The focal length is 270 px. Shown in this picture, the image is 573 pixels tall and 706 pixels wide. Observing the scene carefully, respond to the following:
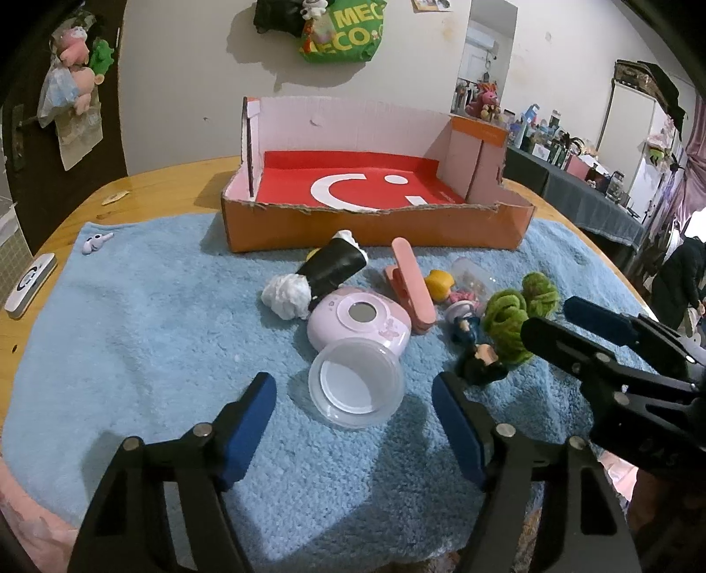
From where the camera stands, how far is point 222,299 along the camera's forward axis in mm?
159

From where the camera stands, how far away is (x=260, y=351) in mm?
137

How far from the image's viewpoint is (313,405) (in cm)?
12.0

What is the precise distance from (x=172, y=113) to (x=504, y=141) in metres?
1.449

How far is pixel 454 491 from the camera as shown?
9.4 centimetres

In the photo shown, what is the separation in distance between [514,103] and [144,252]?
67.83 inches

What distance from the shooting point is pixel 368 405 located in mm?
115

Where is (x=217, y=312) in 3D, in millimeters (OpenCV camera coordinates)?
(-83, 4, 151)

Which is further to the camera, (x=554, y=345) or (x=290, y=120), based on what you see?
(x=290, y=120)

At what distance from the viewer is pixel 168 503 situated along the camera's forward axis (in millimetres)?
72

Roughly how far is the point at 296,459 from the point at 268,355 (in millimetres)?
57

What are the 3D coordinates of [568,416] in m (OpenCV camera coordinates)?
(0.133, 0.069, 0.118)

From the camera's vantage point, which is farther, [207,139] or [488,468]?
[207,139]

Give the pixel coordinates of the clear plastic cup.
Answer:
[356,382]

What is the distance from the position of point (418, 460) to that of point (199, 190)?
1.230 feet

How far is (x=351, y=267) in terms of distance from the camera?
0.145 meters

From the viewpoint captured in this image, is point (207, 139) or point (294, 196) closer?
point (294, 196)

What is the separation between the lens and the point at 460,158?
1.048 ft
